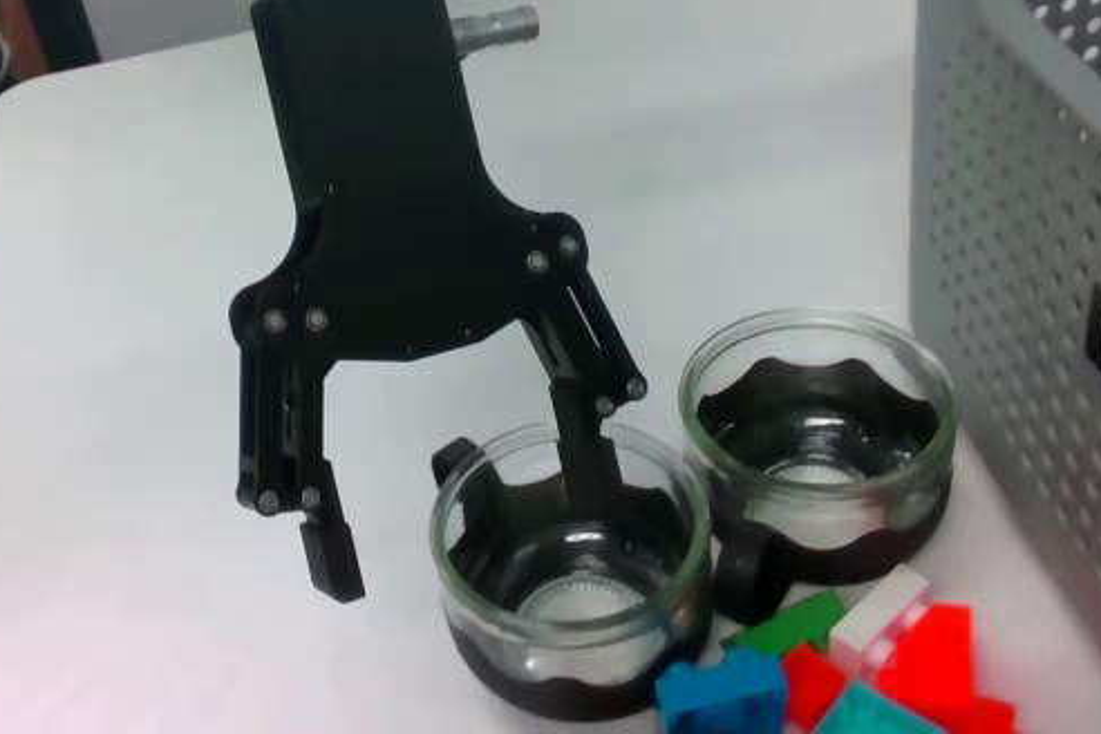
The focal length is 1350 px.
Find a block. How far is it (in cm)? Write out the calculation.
Position in the image: (741, 694)
Edges: (656, 691), (786, 691)
Size in the image = 786 - 656 = 130 px
True size ~ 3.1 cm
Depth = focal length * true size / size in the image = 1350 * 3.1 / 130 = 32.2 cm
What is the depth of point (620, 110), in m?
0.61
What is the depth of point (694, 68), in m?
0.63
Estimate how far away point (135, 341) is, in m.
0.54
